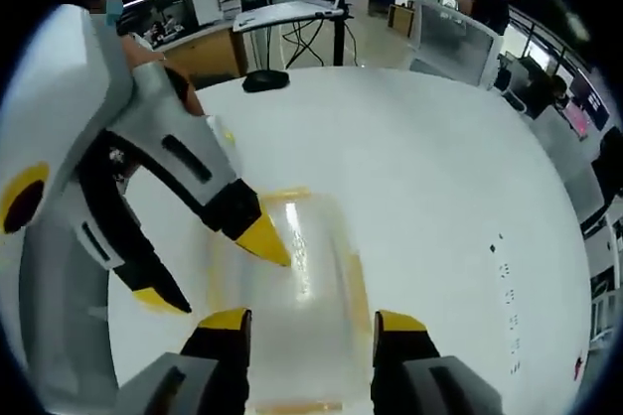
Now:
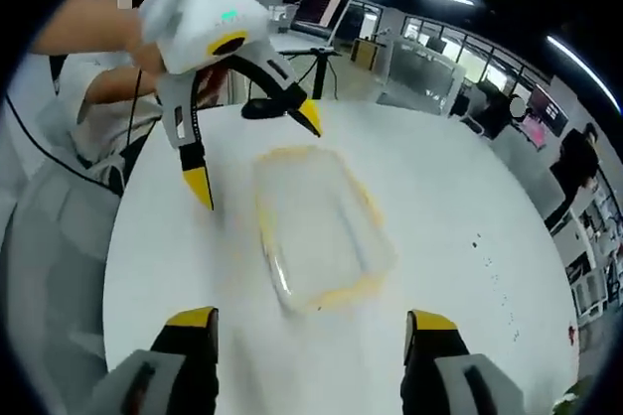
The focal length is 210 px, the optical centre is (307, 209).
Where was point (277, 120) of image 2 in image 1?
[282, 93]
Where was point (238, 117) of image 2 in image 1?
[241, 91]
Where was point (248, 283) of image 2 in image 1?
[219, 267]
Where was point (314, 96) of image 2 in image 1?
[335, 62]
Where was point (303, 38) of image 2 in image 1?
[312, 3]
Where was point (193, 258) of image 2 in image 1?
[177, 240]
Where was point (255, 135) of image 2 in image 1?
[254, 110]
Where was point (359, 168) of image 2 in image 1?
[361, 143]
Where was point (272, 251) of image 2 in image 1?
hidden
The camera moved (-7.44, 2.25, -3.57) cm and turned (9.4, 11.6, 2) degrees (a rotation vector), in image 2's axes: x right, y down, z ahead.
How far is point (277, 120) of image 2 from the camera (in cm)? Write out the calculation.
Match in image 1: (282, 93)
Lens distortion: too large to triangulate
Depth ≈ 43.0 cm
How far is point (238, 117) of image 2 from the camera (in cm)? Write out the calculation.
Match in image 1: (241, 91)
Lens distortion: too large to triangulate
Depth ≈ 42.8 cm
